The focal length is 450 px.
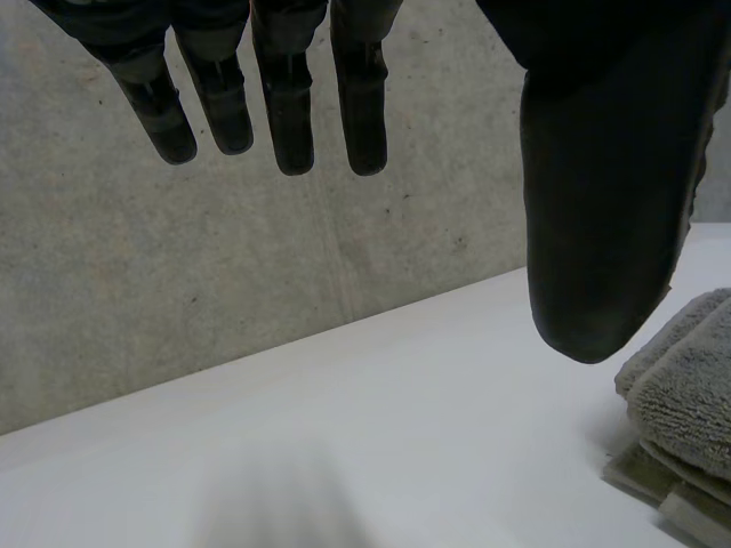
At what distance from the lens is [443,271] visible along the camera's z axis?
2.112 ft

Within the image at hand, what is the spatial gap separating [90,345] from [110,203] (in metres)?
0.168

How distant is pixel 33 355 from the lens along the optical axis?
507mm

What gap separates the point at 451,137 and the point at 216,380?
1.479 feet

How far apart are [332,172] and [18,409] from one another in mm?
463

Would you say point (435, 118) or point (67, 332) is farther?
point (435, 118)

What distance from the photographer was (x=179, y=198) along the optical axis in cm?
54.0

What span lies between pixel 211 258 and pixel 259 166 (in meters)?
0.131

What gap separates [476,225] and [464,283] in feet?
0.287

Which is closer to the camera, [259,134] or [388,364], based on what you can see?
[388,364]

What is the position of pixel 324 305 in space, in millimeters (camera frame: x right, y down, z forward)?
(-55, 37, 597)

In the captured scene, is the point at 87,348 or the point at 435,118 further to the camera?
the point at 435,118

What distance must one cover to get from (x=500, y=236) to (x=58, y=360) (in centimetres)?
59.8

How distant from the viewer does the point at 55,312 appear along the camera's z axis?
510 mm

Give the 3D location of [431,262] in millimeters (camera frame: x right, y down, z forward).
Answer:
(92, -22, 638)

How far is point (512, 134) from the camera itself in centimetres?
66.4

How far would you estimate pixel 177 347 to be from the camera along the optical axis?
0.549m

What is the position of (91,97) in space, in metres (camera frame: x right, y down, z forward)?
(-0.313, -0.206, 0.506)

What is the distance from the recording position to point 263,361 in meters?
0.540

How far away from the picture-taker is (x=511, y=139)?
665 millimetres

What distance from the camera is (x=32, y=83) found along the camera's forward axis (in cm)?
48.8
